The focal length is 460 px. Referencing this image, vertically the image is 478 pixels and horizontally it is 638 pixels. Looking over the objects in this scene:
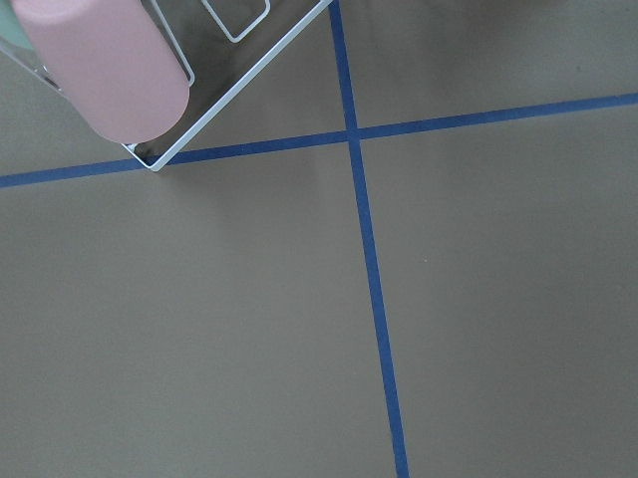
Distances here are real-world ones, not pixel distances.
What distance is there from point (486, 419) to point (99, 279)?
345mm

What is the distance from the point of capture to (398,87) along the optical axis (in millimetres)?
403

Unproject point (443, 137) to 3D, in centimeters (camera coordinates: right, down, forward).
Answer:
(10.7, -9.0, 40.1)

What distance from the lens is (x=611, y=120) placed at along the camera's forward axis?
40.2cm

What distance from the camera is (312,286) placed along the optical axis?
1.284 feet

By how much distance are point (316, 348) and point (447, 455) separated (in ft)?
0.458

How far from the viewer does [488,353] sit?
0.389 meters

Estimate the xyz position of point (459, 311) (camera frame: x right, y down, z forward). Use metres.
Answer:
(0.118, 0.059, 0.391)

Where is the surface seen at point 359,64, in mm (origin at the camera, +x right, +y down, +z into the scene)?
(35, -155, 404)

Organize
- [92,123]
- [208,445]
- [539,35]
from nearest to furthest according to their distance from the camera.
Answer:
[92,123]
[208,445]
[539,35]

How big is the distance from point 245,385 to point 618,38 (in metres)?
0.443

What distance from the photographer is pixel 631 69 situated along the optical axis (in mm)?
405

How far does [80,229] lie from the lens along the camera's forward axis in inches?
15.43

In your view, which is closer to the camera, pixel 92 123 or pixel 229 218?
pixel 92 123

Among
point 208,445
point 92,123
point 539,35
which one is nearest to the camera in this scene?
point 92,123

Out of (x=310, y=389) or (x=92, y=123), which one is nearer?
(x=92, y=123)

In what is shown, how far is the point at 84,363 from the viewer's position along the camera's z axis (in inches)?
15.15

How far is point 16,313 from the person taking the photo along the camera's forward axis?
0.387m

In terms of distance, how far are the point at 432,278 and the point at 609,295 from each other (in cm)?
15.2

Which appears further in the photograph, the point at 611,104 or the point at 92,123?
the point at 611,104

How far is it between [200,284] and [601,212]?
1.140ft

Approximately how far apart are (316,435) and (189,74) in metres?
0.318

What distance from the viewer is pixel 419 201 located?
1.302 feet
